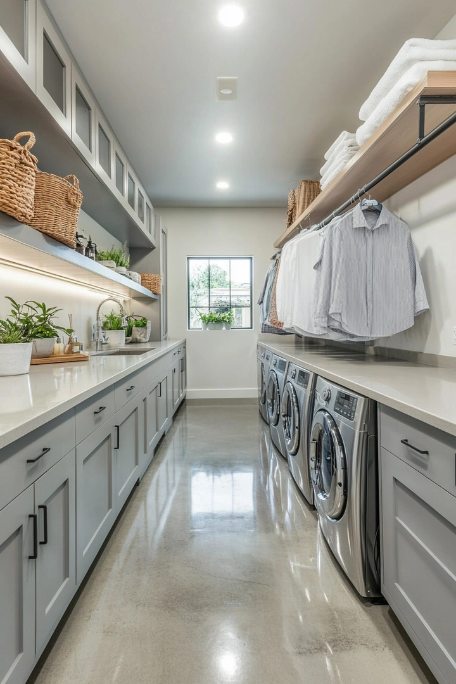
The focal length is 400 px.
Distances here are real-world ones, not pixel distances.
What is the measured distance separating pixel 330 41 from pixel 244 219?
349 cm

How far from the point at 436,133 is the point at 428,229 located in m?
0.82

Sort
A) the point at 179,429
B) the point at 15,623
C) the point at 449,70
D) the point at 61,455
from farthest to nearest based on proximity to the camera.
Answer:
1. the point at 179,429
2. the point at 449,70
3. the point at 61,455
4. the point at 15,623

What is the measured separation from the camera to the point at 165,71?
261 cm

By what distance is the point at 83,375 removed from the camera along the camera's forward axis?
6.18ft

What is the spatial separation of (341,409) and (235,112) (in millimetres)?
2564

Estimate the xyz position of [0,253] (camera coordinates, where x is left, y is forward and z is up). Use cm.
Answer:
(112, 197, 44)

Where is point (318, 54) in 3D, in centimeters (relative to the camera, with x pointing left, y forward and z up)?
(-56, 248, 179)

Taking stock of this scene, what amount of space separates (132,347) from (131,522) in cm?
218

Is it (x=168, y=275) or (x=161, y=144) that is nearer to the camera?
(x=161, y=144)

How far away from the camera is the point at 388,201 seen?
287 cm

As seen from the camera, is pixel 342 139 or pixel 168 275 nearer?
pixel 342 139

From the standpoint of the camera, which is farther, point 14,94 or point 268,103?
point 268,103

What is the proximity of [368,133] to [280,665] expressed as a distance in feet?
7.71

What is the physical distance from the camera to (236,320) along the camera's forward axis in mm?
6023

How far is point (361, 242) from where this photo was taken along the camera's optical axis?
2.35 metres

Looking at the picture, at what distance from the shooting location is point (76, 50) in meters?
2.39

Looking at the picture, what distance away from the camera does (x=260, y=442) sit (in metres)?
3.76

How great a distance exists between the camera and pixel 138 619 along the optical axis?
148cm

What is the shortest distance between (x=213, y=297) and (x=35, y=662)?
515cm

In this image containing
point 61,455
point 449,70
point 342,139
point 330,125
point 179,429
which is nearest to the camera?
point 61,455

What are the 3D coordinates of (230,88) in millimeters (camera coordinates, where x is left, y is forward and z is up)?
(-16, 2789, 1770)

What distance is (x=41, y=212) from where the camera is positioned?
1809 mm
